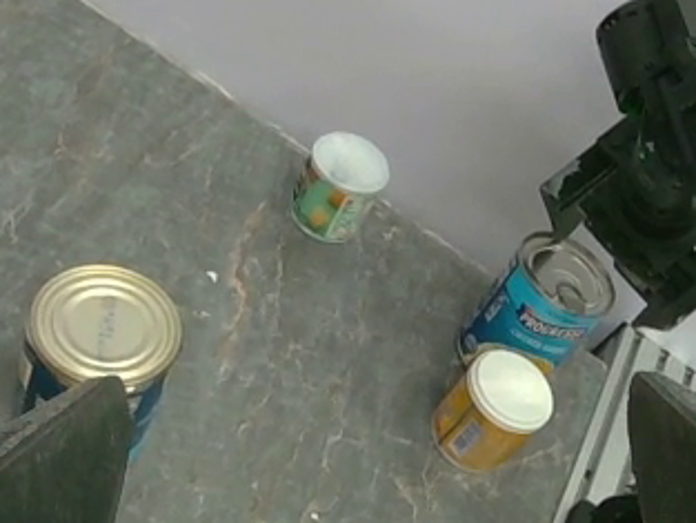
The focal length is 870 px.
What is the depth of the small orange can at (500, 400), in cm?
64.7
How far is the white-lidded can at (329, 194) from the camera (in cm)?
73.4
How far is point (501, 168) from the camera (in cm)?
80.1
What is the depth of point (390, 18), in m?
0.76
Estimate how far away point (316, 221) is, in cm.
73.3
